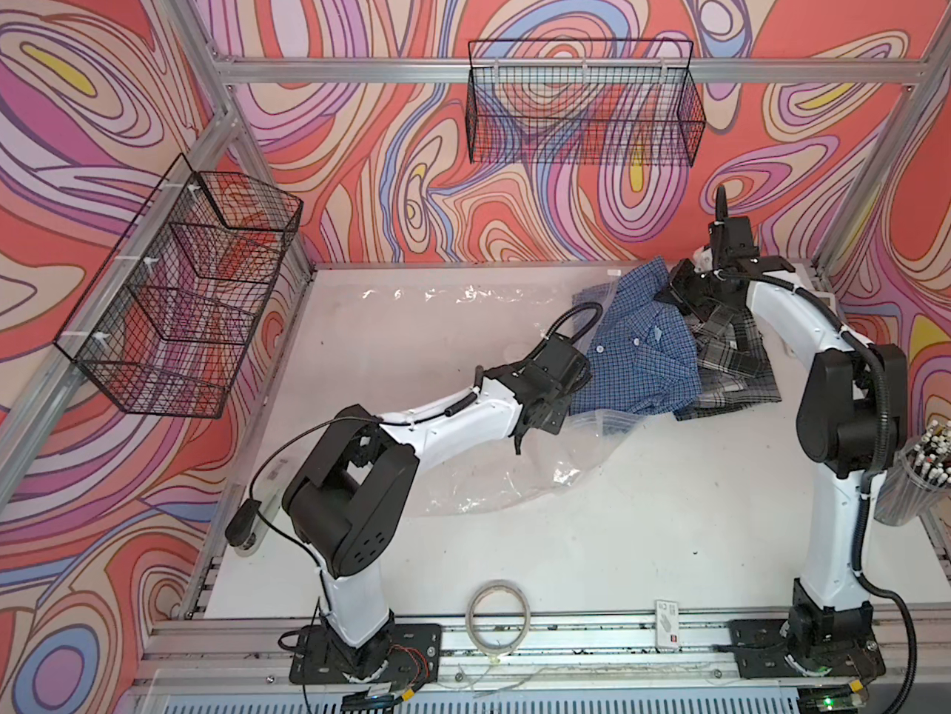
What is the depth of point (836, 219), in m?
1.179
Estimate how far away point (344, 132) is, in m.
1.016
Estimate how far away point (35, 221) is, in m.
0.599
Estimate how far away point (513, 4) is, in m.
0.862
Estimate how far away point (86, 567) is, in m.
0.662
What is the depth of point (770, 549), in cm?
84.1
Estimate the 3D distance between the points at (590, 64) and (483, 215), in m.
0.390
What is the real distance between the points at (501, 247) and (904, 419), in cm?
85.6
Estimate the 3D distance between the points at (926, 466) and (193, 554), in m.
1.100
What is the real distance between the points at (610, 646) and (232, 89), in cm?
106.6
